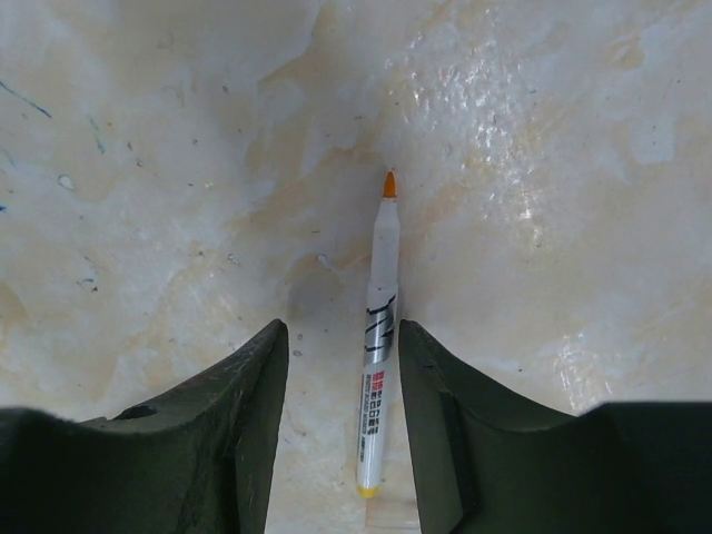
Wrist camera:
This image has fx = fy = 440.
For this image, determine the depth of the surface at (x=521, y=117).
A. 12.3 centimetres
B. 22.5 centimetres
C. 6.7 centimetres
A
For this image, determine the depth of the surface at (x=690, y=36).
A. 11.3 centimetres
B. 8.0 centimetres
A
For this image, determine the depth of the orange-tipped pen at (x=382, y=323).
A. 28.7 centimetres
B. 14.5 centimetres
B
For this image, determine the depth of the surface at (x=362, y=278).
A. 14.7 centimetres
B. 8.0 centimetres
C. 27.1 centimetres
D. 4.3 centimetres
A
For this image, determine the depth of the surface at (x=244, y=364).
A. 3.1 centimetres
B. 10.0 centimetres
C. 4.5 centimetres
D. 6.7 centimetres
B
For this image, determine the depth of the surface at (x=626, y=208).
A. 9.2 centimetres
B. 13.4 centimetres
B
